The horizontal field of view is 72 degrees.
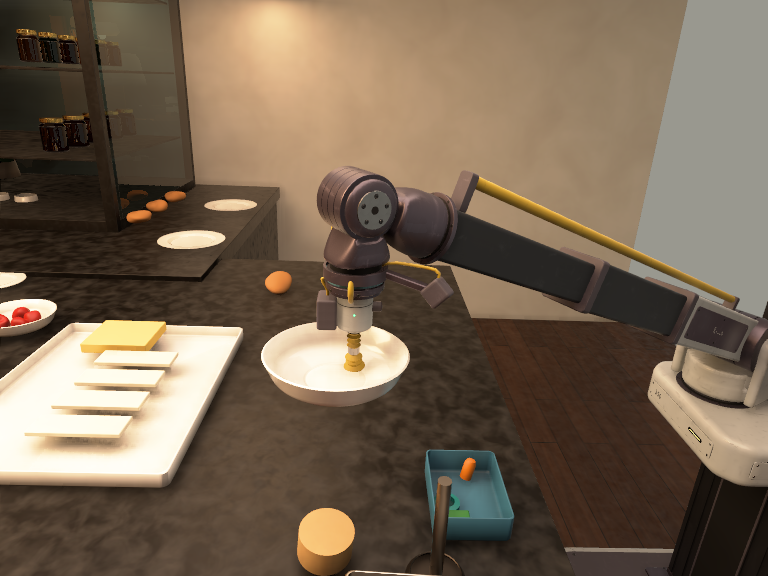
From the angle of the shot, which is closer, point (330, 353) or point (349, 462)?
point (330, 353)

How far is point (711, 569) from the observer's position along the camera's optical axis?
1391 mm

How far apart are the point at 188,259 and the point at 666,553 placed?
1.932m

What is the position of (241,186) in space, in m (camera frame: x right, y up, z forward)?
(-0.921, 0.656, 3.443)

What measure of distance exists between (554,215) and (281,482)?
677 millimetres

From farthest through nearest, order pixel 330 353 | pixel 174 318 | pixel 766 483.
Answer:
pixel 174 318, pixel 766 483, pixel 330 353

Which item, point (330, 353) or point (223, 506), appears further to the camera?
point (223, 506)

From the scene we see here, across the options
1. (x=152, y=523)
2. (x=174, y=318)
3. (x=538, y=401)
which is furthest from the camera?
(x=538, y=401)

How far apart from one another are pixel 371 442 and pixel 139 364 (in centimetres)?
59.6

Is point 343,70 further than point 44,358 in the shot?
Yes

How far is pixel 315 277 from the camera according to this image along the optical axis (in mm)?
1994

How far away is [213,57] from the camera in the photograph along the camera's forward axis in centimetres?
321.1

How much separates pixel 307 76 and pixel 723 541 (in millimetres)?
3026

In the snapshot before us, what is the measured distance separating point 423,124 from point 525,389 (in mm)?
1738

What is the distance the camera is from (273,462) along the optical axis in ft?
3.391

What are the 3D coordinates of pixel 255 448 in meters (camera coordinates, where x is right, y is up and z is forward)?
(-0.258, -0.323, 1.070)

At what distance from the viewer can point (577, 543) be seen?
1996 mm

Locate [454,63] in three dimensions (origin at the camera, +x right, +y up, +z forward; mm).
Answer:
(430, 1368, 3245)

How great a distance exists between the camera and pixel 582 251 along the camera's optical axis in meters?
3.699

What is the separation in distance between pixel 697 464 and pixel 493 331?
1.497 meters

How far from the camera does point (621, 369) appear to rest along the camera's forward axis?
10.657 ft

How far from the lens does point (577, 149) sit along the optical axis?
3445 mm

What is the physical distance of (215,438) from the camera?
1.095m
